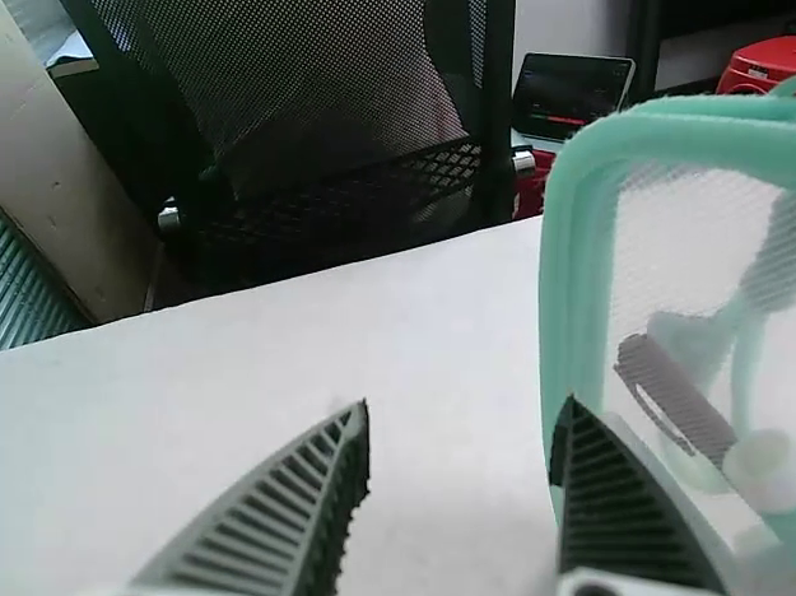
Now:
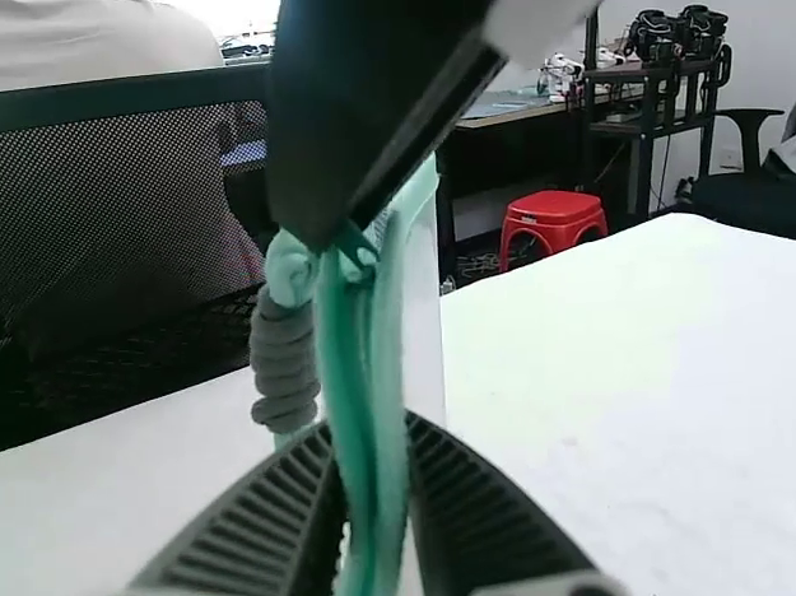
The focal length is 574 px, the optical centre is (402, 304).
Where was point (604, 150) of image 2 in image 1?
out of view
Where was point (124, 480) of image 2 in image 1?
[339, 344]
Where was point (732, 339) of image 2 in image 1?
out of view
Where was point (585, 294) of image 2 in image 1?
out of view
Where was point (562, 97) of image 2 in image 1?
out of view
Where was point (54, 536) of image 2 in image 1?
[282, 387]
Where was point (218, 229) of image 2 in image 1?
[415, 77]
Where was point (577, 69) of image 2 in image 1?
out of view
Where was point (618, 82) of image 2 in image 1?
out of view
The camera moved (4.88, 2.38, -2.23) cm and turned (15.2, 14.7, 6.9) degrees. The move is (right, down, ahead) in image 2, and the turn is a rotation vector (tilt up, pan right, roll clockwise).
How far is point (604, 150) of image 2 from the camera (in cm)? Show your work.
Match in image 1: out of view, so can't triangulate
Depth by eye ≈ 217.3 cm
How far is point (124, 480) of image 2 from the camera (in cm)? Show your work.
Match in image 1: (339, 344)
Lens distortion: small
Corrected for the turn = (339, 344) rotated by (-15.2, -14.7, -6.9) degrees = (189, 531)
Shift in x = 189 − 124 = 65 px
Pixels from centre = 189 − 402 = -213 px
Depth = (focal length × move right − pixels from centre × move ahead) ÷ shift = (574 × 4.88 − (-213) × (-2.23)) ÷ 65 = (2801.12 − 474.99) ÷ 65 = 2326.13 ÷ 65 = 35.8 cm
